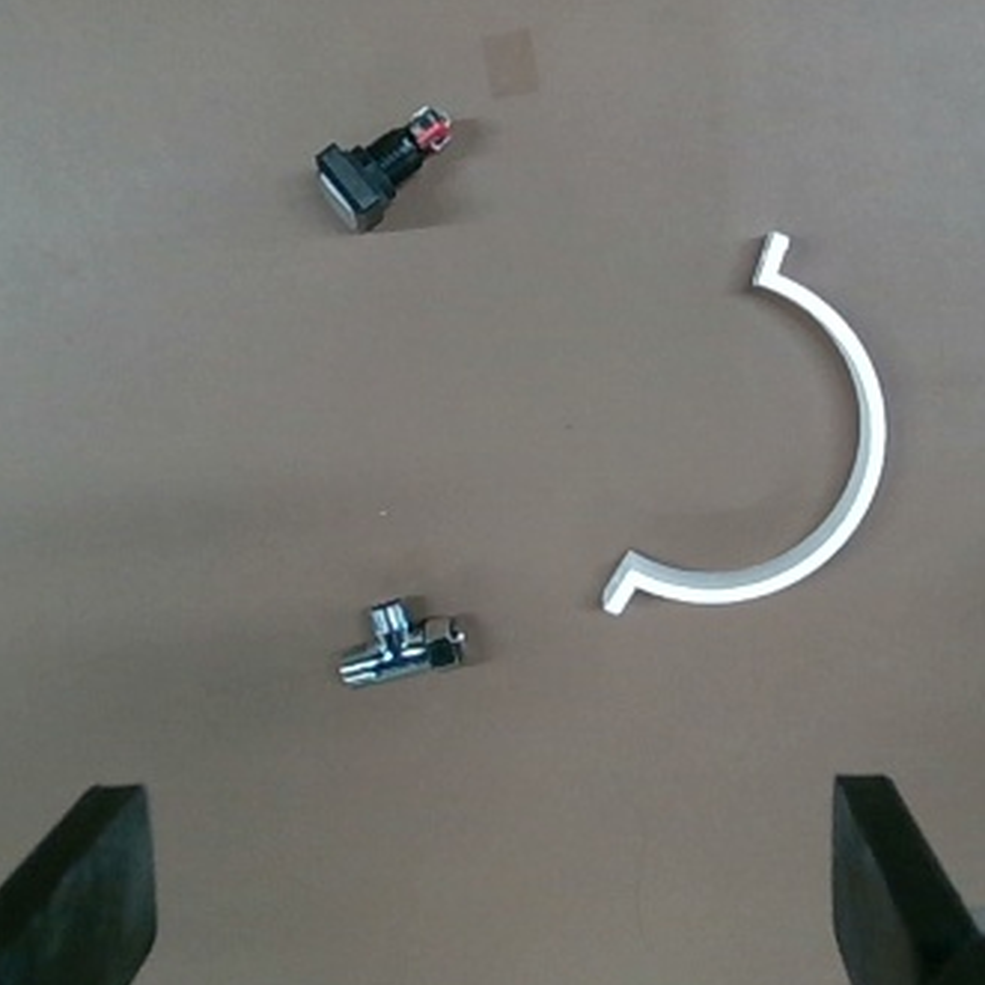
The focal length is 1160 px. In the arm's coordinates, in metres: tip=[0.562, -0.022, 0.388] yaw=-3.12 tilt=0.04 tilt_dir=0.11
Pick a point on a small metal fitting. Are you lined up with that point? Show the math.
Small metal fitting: pixel (406, 647)
Where the gripper would land: (582, 424)
Offset right in the image ≈ -0.086 m
Offset up in the image ≈ -0.104 m
Image right, in the arm's axes = (cos(yaw), sin(yaw)) = (cos(-3.12), sin(-3.12)) = (-1.000, -0.022)
Image up, in the arm's axes = (-sin(yaw), cos(yaw)) = (0.022, -1.000)
Move = offset right · image right + offset up · image up = -0.086 · (-1.000, -0.022) + (-0.104) · (0.022, -1.000) = (0.084, 0.106) m
Target = tip + move = (0.562, -0.022) + (0.084, 0.106) = (0.646, 0.084) m
Length of the move = √(0.084² + 0.106²) = 0.135 m
Lined up (within 0.02 m)? 0.135 ≥ 0.02, so no
